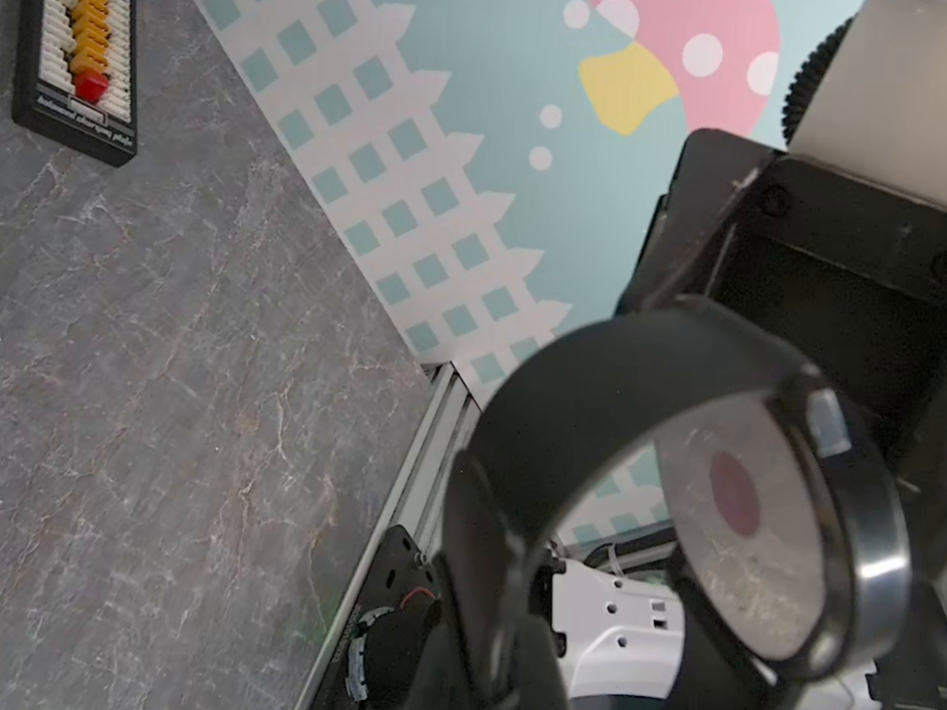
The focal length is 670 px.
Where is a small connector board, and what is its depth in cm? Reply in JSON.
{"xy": [72, 101], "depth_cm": 40.9}
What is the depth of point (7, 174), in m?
0.375
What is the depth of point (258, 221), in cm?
54.9
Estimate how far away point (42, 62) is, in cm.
40.1
